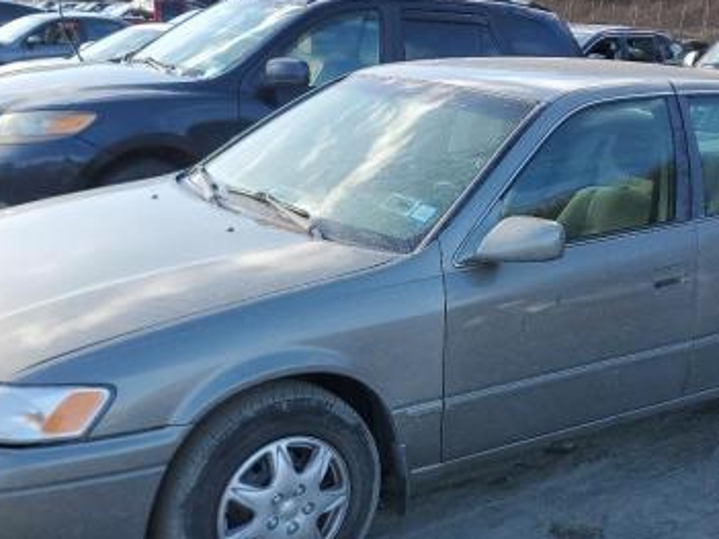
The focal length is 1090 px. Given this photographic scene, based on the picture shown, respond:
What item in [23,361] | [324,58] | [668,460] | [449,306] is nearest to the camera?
[23,361]

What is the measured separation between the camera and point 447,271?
367cm

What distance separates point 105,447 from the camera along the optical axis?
3.06 metres

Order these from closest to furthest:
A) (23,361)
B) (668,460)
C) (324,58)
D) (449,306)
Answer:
(23,361) → (449,306) → (668,460) → (324,58)

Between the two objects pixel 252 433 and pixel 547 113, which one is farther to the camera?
pixel 547 113

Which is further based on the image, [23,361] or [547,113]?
[547,113]

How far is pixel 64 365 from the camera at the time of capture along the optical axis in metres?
3.08

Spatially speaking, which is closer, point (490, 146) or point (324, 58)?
point (490, 146)

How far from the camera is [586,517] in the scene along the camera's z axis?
413 cm

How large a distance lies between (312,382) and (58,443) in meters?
0.83

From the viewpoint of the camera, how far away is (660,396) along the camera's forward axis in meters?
4.36

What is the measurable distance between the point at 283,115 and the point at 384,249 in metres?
1.39

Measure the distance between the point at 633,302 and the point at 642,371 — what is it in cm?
31

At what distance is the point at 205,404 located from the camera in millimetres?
3173

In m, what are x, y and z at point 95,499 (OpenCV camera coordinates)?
(-0.74, 0.64, 3.06)

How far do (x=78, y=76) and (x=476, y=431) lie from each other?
4.91 metres

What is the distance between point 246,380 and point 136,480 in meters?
0.43

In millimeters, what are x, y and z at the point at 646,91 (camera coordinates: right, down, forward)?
(1146, -709, 4381)

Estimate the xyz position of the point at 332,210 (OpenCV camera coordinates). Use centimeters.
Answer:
(-10, -22, 404)

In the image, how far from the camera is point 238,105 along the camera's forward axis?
7.23 m

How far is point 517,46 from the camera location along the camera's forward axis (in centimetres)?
804

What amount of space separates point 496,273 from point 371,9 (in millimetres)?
4337

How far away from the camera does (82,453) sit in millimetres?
3029
